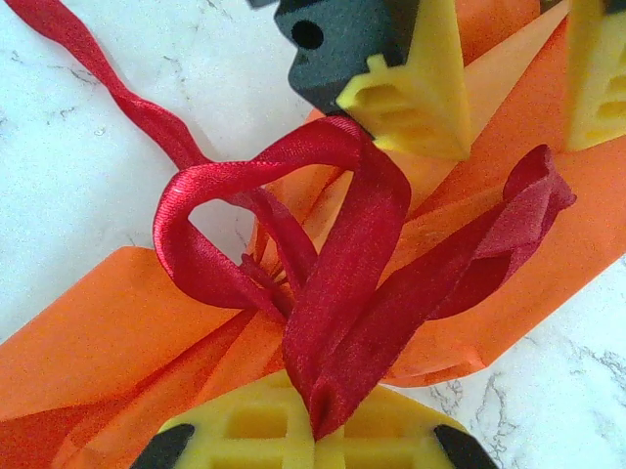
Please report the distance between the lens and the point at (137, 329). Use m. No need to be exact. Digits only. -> 0.11
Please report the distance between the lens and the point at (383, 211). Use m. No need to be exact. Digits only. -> 0.08
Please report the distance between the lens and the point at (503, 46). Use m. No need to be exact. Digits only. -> 0.15
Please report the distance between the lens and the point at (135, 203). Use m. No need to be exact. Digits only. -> 0.17
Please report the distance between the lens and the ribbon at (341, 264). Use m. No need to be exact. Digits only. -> 0.08
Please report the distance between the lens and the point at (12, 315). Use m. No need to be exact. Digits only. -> 0.15
